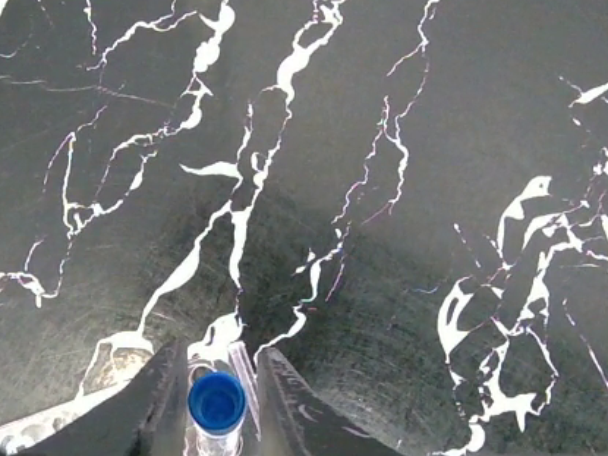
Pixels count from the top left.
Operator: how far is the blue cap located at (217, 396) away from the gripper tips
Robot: 2.0 centimetres.
